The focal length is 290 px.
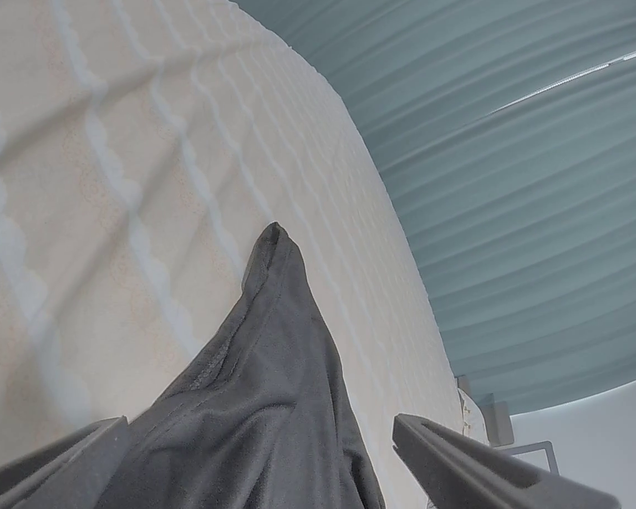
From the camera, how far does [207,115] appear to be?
0.26 meters

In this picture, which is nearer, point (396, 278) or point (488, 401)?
point (396, 278)

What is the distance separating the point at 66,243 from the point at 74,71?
13.2 centimetres

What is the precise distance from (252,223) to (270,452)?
0.19m

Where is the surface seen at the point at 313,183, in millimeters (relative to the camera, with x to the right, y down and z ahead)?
(-6, -110, 444)

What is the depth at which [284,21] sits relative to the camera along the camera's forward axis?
149.9 centimetres

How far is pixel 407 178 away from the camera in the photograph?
1.50 meters

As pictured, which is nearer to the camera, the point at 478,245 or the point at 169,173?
the point at 169,173

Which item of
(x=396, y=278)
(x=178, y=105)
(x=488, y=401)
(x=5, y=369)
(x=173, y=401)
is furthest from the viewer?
(x=488, y=401)

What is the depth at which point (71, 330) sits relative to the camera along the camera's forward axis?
0.10m

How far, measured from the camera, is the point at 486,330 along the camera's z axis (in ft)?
4.93

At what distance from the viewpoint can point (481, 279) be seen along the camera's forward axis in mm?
1467

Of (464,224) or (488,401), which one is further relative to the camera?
(488,401)

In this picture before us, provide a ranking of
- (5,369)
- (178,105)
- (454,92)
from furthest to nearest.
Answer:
(454,92)
(178,105)
(5,369)

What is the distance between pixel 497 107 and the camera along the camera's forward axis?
4.159ft

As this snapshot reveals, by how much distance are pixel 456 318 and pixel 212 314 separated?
1.64 meters

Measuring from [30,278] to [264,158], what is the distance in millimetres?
283

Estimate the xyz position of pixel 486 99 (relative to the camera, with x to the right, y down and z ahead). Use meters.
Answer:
(0.853, -0.761, 1.277)

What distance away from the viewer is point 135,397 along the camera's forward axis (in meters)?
0.11

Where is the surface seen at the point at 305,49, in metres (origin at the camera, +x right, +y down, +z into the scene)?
(-0.024, -1.199, 1.507)

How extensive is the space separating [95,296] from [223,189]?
15.0 cm

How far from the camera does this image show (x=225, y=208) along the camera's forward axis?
0.772 feet

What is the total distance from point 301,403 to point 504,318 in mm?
1641
